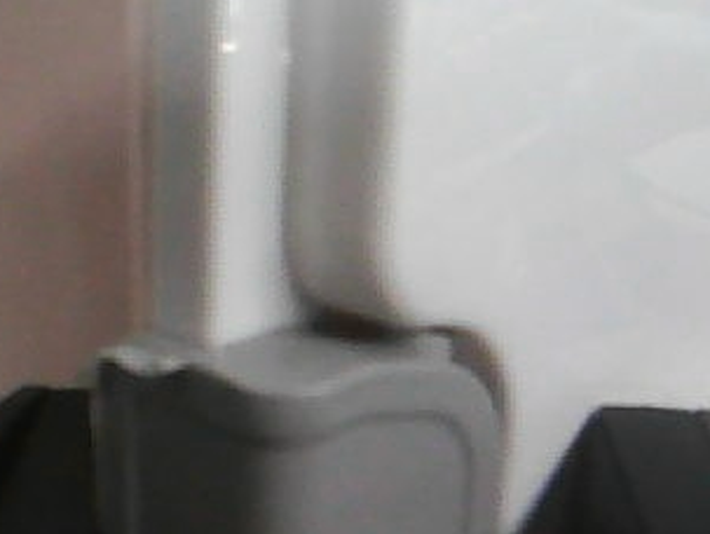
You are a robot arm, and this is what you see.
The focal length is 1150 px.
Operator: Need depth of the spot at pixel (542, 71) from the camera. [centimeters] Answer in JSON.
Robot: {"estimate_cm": 9.6}
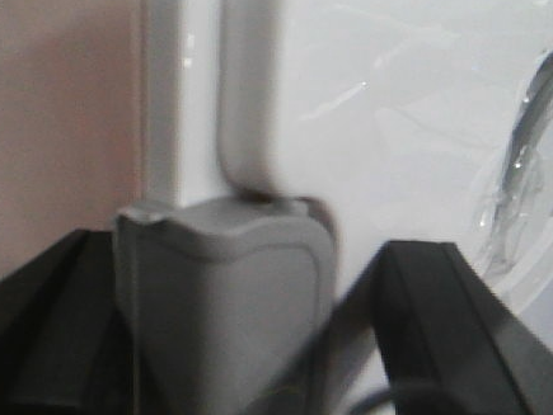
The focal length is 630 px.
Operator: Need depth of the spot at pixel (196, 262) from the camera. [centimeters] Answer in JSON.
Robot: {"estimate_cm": 8.3}
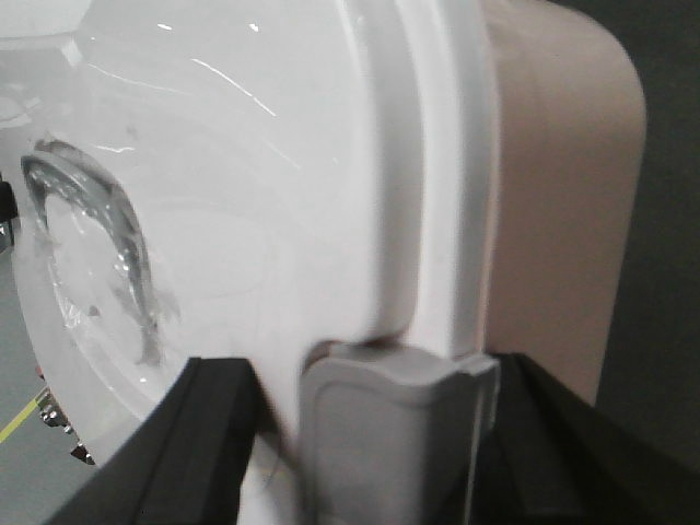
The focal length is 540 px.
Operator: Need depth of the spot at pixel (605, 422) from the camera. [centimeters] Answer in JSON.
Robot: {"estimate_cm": 8.3}
